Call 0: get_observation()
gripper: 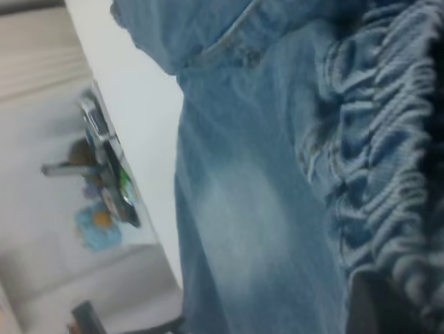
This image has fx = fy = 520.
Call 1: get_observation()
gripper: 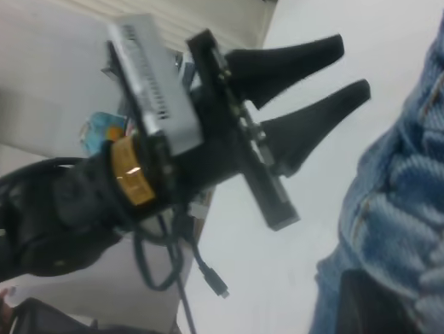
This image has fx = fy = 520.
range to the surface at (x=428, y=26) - 49.4 cm
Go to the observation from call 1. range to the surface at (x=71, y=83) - 303.2 cm
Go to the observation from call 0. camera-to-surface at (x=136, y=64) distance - 62.0 cm
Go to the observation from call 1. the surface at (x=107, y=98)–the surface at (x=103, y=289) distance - 115.0 cm
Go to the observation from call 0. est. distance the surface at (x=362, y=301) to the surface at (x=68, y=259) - 324.4 cm
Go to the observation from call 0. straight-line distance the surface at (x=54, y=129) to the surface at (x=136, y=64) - 190.7 cm
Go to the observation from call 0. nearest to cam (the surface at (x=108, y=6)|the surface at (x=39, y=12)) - the surface at (x=108, y=6)
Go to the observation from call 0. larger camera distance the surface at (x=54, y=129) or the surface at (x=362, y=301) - the surface at (x=54, y=129)
